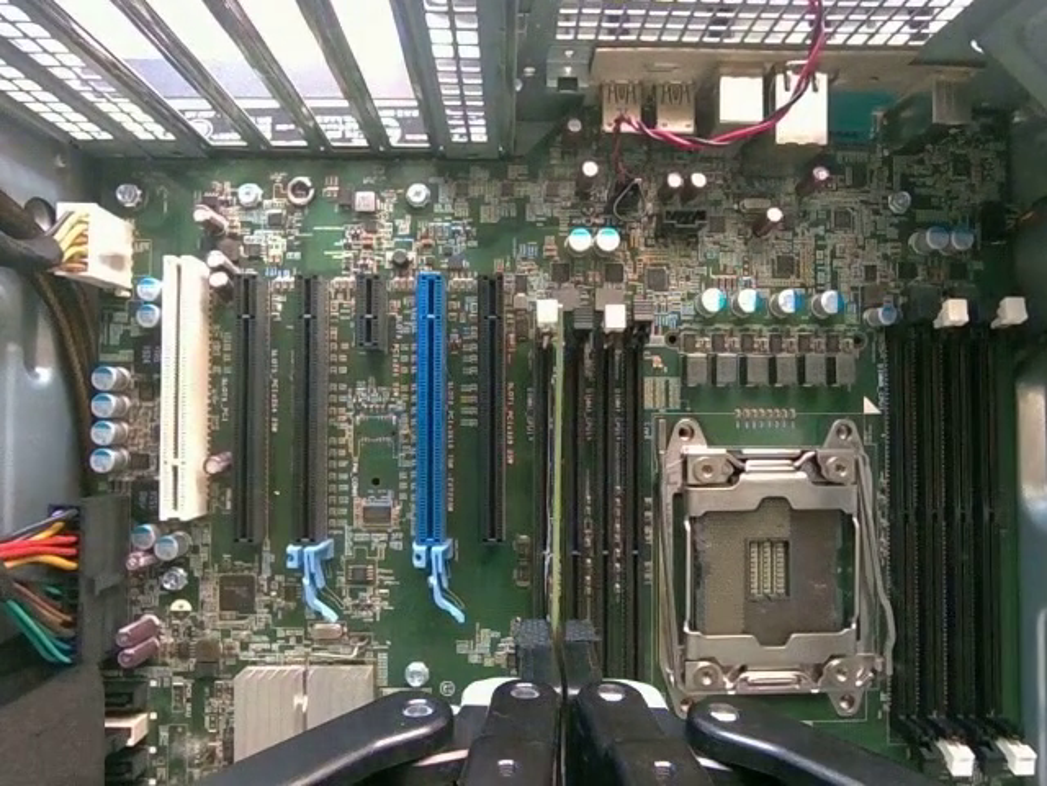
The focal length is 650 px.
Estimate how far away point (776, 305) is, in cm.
22.2
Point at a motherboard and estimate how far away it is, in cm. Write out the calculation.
Location: (427, 405)
Edge pixels: (92, 461), (1004, 428)
Span in pixels = √((1004 − 92)² + (461 − 428)²) = 913 px
Real span ≈ 31.4 cm
Depth = focal length × real span / span in pixels = 650 × 31.4 / 913 = 22.4 cm
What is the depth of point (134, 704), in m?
0.212
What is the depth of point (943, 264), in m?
0.229
